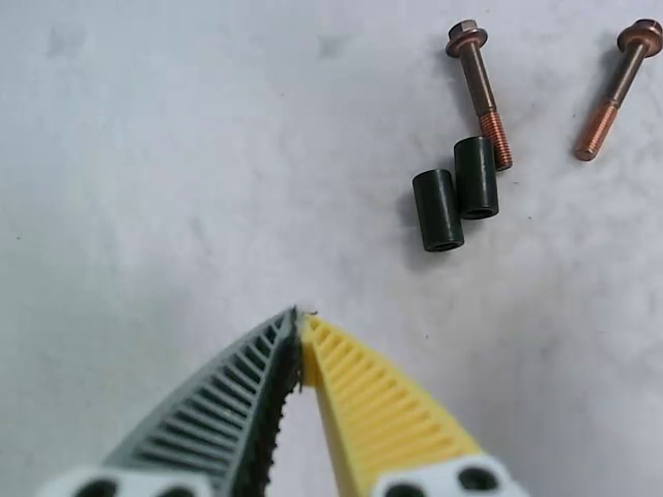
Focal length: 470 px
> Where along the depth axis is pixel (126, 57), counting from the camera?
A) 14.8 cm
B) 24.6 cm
B) 24.6 cm
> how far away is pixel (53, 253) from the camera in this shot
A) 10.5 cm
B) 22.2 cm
B) 22.2 cm
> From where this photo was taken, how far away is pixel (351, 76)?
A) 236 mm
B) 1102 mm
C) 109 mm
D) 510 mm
A) 236 mm
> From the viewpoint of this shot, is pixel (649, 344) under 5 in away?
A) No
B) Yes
A) No
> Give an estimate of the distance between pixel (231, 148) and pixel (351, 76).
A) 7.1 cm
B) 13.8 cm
A) 7.1 cm
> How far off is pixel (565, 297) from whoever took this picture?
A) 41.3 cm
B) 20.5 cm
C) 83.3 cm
B) 20.5 cm
